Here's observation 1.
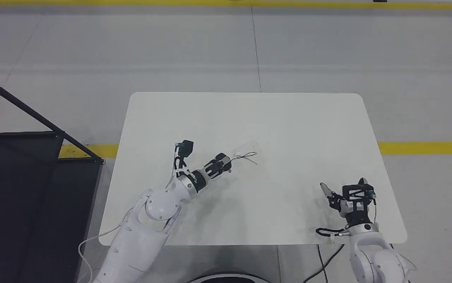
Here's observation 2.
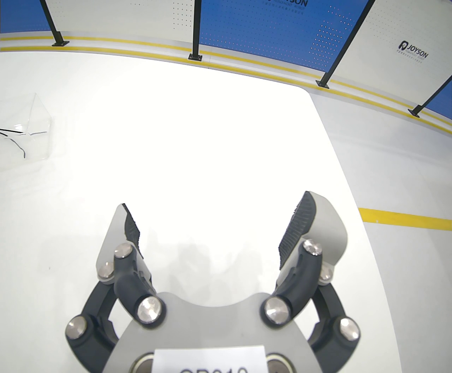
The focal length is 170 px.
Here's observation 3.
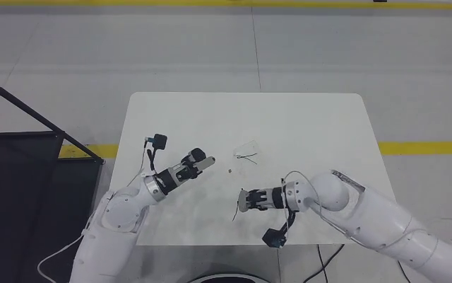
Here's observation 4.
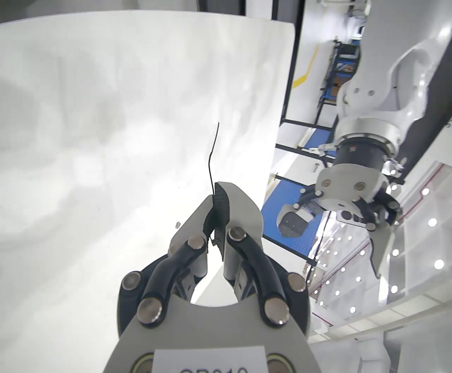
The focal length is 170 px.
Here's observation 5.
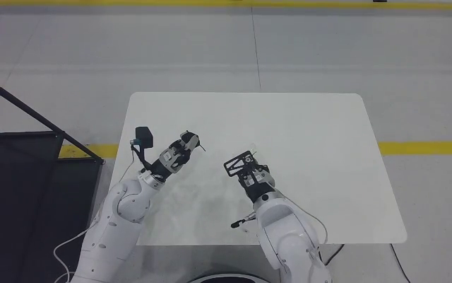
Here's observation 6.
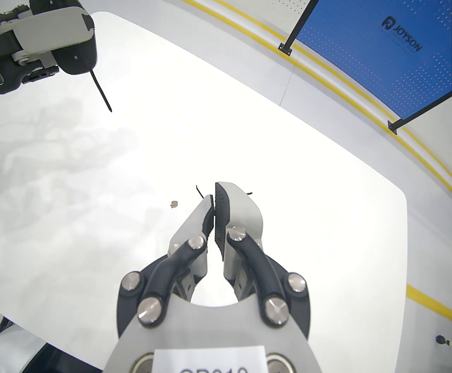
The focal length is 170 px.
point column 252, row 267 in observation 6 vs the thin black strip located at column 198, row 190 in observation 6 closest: point column 252, row 267 in observation 6
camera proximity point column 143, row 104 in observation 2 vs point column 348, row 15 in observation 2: point column 143, row 104 in observation 2
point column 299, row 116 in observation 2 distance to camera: 36 centimeters
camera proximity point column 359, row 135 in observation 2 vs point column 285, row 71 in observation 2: point column 359, row 135 in observation 2
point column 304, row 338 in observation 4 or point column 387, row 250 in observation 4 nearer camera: point column 304, row 338 in observation 4
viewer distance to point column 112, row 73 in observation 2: 35 centimeters
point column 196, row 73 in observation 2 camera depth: 39 centimeters
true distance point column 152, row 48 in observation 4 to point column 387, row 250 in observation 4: 29 centimeters
